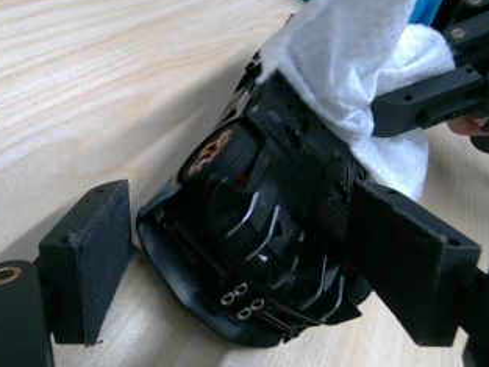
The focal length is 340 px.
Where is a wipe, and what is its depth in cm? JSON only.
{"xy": [349, 52], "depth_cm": 11.0}
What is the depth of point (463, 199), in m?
0.245
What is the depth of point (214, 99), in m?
0.162
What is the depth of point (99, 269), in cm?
7.1
